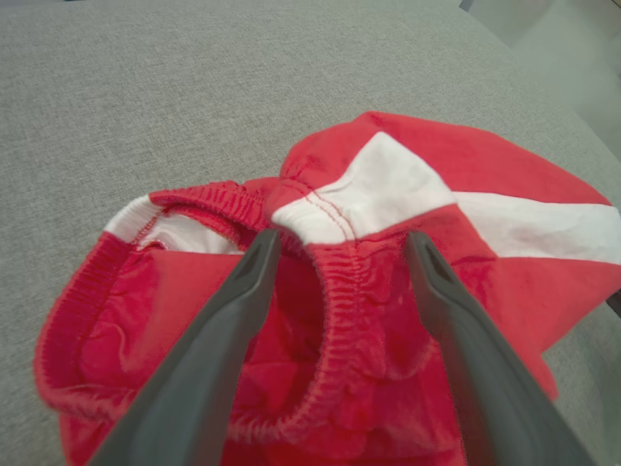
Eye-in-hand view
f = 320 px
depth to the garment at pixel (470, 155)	0.15 metres.
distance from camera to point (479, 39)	0.37 metres.
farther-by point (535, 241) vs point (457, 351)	0.08 metres.
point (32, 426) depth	0.11 metres.
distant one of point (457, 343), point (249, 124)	Point (249, 124).
